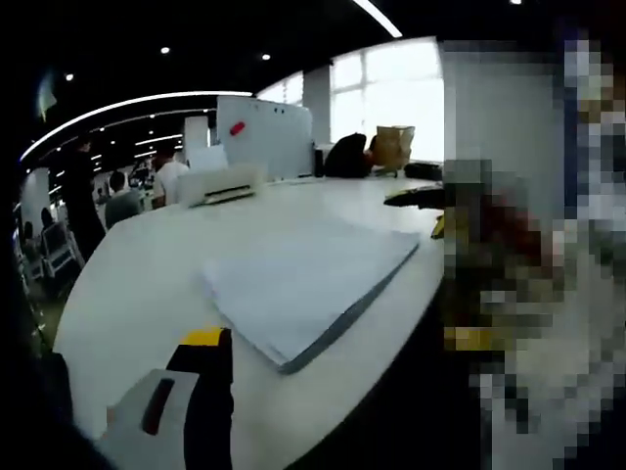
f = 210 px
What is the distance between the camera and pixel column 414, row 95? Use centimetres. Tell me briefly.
From the viewpoint of this photo, pixel column 414, row 95 is 198.0 cm away.
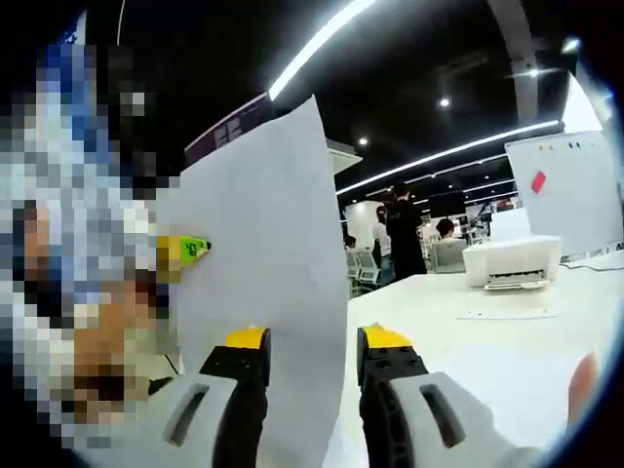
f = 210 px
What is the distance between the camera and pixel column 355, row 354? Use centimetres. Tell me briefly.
From the viewpoint of this photo, pixel column 355, row 354 is 34.6 cm away.
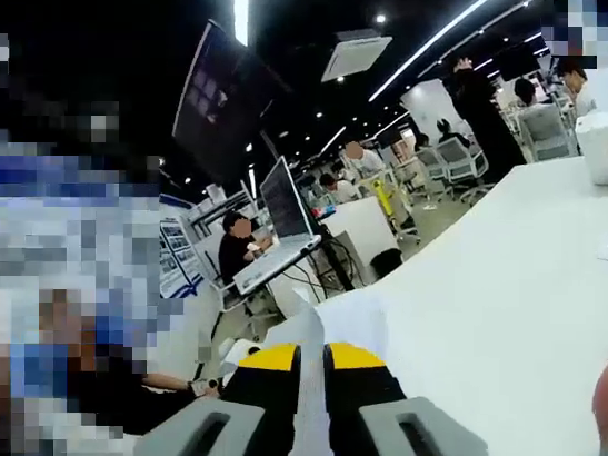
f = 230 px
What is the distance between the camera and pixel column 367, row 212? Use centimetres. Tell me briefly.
From the viewpoint of this photo, pixel column 367, row 212 is 196.3 cm away.
